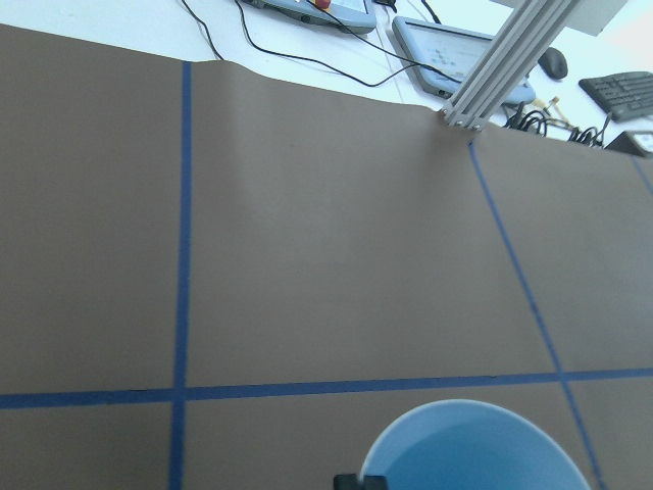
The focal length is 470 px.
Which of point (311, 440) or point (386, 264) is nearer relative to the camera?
point (311, 440)

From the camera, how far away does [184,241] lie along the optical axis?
0.430m

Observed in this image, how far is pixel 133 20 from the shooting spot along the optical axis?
0.731 meters

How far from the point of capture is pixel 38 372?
1.080 ft

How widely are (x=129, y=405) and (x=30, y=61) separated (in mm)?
367

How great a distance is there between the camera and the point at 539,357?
20.22 inches

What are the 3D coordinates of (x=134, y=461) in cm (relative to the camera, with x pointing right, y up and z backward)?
(-13.1, -14.5, -32.1)

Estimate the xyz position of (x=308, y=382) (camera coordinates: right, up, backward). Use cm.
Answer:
(-1.6, -11.3, -40.0)

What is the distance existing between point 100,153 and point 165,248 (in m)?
0.118

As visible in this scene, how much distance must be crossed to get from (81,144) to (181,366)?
0.236 m

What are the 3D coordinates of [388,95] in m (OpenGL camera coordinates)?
(0.113, 0.281, -0.876)

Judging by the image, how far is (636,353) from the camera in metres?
0.579

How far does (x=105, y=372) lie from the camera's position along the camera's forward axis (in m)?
0.345

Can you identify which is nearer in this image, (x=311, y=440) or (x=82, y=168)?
(x=311, y=440)

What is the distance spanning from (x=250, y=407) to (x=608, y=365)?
42.5 cm

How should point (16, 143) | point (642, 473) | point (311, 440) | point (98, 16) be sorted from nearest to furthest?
point (311, 440), point (16, 143), point (642, 473), point (98, 16)

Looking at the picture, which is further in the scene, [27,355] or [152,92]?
[152,92]

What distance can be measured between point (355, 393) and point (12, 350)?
0.263 meters

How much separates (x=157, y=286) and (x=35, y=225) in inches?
4.32

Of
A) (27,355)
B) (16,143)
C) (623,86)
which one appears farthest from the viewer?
(623,86)

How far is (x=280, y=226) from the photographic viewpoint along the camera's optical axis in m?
0.480

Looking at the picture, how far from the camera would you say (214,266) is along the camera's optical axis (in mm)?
427

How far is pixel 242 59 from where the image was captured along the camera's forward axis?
0.777 meters
